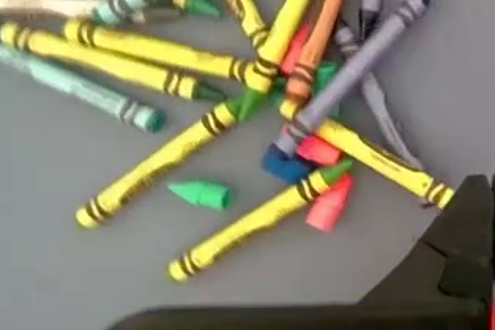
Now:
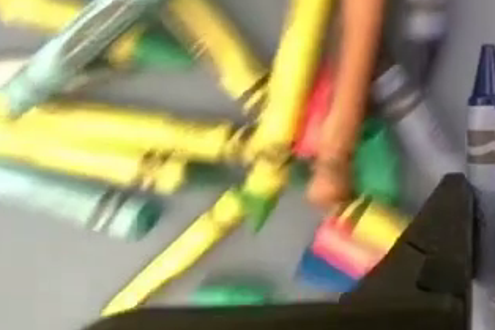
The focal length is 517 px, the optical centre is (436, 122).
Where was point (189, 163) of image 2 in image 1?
[199, 82]
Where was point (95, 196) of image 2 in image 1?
[125, 99]
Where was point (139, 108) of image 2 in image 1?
[174, 41]
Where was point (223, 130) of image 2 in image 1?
[228, 59]
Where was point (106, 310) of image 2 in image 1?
[101, 196]
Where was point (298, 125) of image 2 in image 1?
[285, 52]
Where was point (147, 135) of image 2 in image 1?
[175, 58]
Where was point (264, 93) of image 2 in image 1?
[264, 35]
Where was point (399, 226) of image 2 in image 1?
[337, 129]
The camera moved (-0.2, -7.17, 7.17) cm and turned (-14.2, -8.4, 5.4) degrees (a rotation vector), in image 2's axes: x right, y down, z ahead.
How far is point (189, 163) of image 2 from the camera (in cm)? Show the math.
Match in image 1: (199, 82)
Lens distortion: small
Corrected for the turn = (199, 82) rotated by (14.2, 8.4, -5.4) degrees = (269, -27)
Disparity in y = -27 − 163 = -190 px
Pixels from centre = -27 − 122 = -149 px
Depth = (focal length × move down − pixels from centre × move ahead) ÷ disparity = (517 × (-7.17) − (-149) × 7.17) ÷ (-190) = (-3706.89 − (-1068.33)) ÷ (-190) = -2638.56 ÷ (-190) = 13.9 cm
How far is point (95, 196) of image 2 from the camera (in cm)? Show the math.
Match in image 1: (125, 99)
Lens distortion: small
Corrected for the turn = (125, 99) rotated by (14.2, 8.4, -5.4) degrees = (205, -1)
Disparity in y = -1 − 196 = -197 px
Pixels from centre = -1 − 122 = -123 px
Depth = (focal length × move down − pixels from centre × move ahead) ÷ disparity = (517 × (-7.17) − (-123) × 7.17) ÷ (-197) = (-3706.89 − (-881.91)) ÷ (-197) = -2824.98 ÷ (-197) = 14.3 cm
